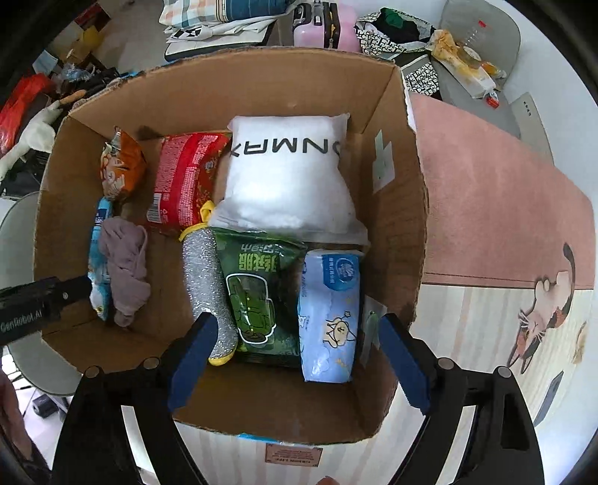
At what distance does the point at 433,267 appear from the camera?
21.2cm

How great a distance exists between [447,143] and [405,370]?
0.265 m

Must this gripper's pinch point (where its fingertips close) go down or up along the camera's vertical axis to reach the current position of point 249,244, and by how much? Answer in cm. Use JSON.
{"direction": "up", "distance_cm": 4.2}

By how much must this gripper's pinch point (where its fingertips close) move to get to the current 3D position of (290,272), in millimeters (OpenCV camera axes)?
(-6, -22, 33)

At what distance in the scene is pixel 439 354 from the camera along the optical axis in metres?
0.210

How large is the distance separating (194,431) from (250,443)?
0.080 meters

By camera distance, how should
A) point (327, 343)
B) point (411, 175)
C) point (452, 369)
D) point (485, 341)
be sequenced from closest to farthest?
1. point (452, 369)
2. point (411, 175)
3. point (327, 343)
4. point (485, 341)

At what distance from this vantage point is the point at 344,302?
13.9 centimetres

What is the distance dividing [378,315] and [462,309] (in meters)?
0.152

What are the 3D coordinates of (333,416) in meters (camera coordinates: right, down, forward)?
(0.024, 0.109, 0.124)

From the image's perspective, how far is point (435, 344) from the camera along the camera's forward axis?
210mm

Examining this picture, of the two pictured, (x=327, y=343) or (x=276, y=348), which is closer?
(x=327, y=343)

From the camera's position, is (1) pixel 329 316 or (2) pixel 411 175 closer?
(2) pixel 411 175

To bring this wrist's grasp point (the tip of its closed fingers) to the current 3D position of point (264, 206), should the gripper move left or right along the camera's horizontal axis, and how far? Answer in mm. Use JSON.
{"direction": "left", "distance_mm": 24}

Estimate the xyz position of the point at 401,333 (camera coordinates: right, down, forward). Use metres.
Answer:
(0.046, 0.036, 0.089)

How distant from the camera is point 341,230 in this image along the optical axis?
0.537 feet

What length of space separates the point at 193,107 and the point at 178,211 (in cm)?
10.1

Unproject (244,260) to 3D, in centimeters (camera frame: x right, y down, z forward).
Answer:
(-3.7, 0.6, 16.0)

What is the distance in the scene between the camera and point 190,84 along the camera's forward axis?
13.7 centimetres

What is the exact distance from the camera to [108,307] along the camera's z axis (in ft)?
0.636

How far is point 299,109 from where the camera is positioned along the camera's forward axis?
17.6cm

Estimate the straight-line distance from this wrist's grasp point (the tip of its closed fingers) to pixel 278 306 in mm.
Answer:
34

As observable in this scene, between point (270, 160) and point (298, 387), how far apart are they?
0.173m

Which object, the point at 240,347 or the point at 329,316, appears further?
the point at 240,347

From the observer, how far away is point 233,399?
13.6cm

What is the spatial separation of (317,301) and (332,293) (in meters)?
0.013

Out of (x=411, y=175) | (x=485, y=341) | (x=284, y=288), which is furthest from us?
(x=485, y=341)
